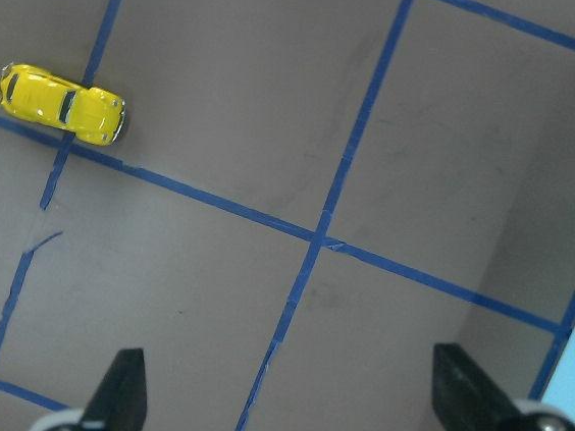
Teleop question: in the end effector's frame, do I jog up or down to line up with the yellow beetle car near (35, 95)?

Up.

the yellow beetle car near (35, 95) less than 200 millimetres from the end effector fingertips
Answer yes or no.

No.

